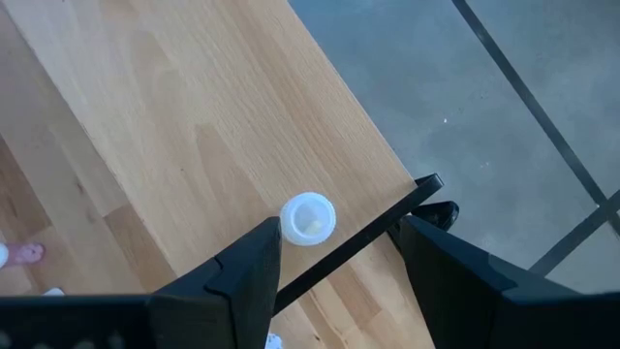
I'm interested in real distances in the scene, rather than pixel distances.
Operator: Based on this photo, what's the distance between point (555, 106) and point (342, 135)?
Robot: 183.9 cm
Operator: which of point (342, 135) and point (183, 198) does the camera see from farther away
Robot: point (342, 135)
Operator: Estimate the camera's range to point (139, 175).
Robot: 23.0 cm
